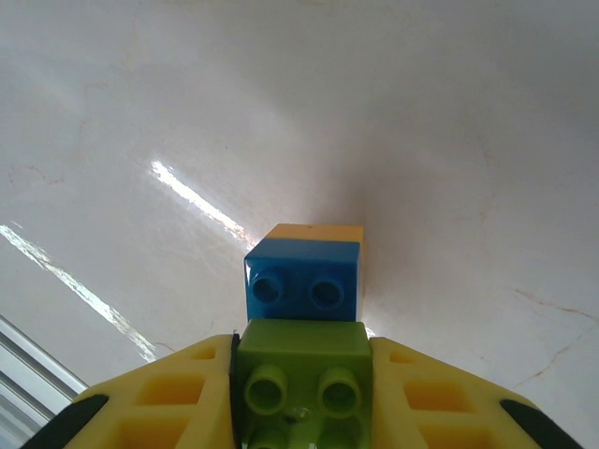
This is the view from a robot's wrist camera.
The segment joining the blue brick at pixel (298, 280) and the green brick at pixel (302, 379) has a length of 1 in.
